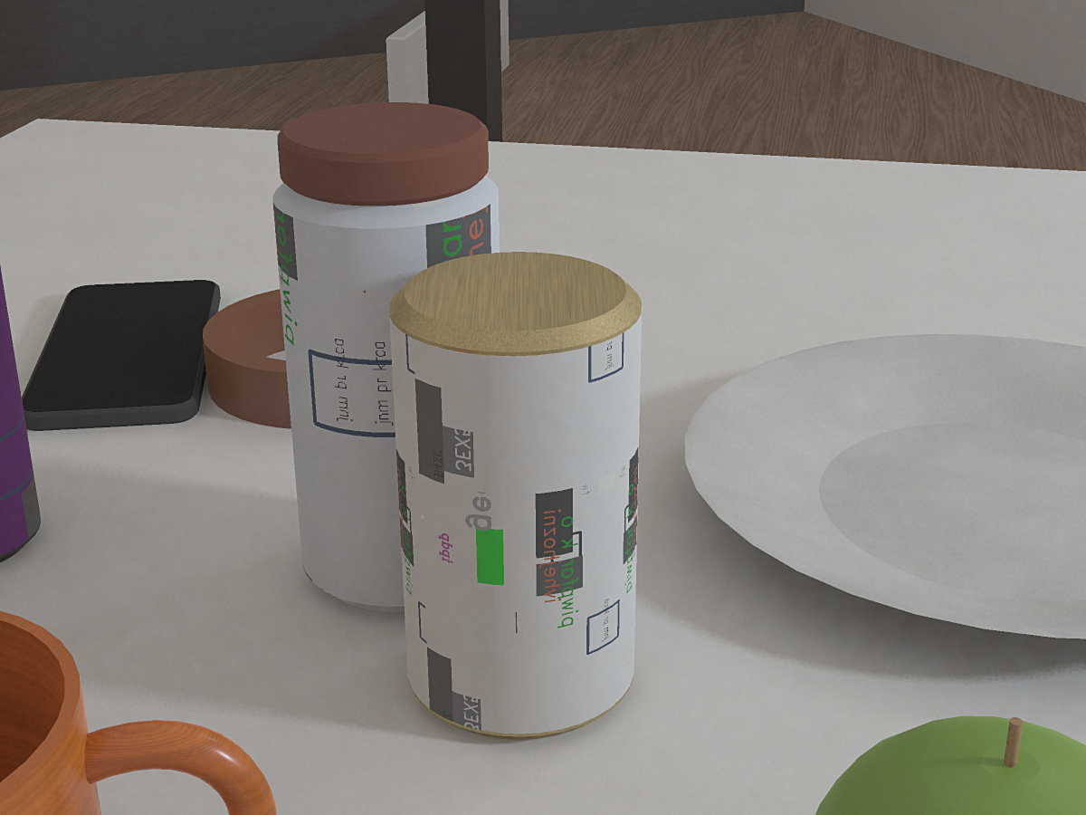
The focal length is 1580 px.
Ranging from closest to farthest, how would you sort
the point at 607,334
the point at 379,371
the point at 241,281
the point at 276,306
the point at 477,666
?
1. the point at 607,334
2. the point at 477,666
3. the point at 379,371
4. the point at 276,306
5. the point at 241,281

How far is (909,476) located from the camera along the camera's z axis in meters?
0.57

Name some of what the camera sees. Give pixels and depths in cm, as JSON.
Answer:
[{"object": "phone", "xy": [123, 357], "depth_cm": 66.2}, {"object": "can", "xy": [518, 489], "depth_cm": 39.9}]

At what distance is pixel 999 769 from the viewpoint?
30.9 centimetres

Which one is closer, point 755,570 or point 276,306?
point 755,570

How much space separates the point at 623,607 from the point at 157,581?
0.17m

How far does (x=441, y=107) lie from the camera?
478mm

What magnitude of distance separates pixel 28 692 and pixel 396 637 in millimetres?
151

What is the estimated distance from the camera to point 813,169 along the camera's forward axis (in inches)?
36.75

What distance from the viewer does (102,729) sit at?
32.5 cm

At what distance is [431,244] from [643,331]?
0.28 m

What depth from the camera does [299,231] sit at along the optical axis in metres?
0.45

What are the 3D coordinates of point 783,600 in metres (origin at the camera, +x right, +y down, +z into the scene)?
(0.076, 0.061, 0.501)

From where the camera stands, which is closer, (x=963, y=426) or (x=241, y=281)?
(x=963, y=426)

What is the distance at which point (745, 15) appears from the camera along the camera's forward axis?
4.37m

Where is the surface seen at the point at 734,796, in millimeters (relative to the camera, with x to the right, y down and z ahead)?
(50, 102, 414)

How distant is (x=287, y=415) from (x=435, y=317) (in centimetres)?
23.5

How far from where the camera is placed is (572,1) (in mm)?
4147
